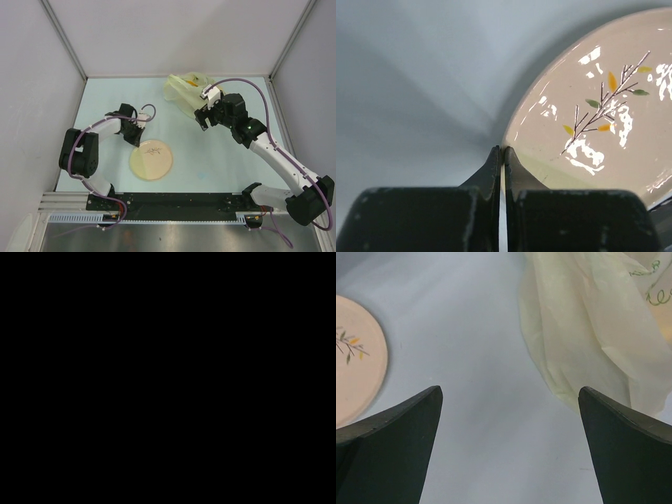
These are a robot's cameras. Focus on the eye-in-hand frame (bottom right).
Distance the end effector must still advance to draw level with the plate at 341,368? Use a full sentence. The forward distance from the fingertips along the tool axis to the plate at 341,368 is 13.7 cm.
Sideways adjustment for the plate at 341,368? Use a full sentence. The off-center distance of the plate at 341,368 from the gripper centerline is 24.5 cm to the left.
